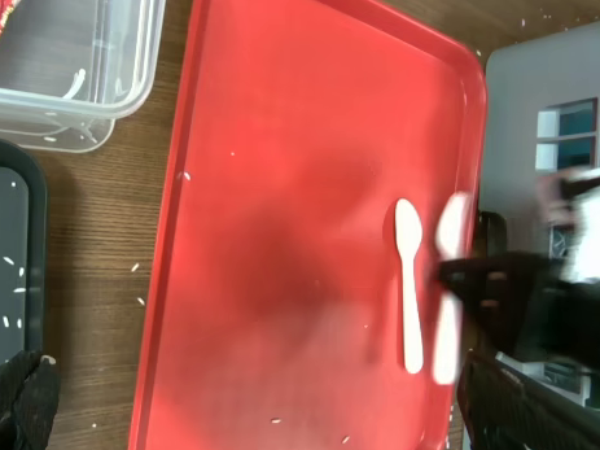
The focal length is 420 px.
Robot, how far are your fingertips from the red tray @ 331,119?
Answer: Roughly 27.6 centimetres.
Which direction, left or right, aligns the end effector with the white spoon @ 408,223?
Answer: Right.
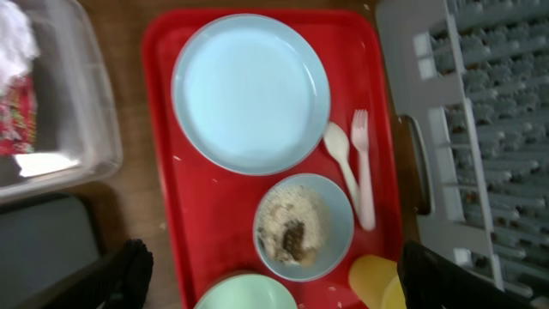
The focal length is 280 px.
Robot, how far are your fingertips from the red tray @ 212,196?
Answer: Roughly 24.1 centimetres.
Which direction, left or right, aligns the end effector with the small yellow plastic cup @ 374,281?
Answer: Right.
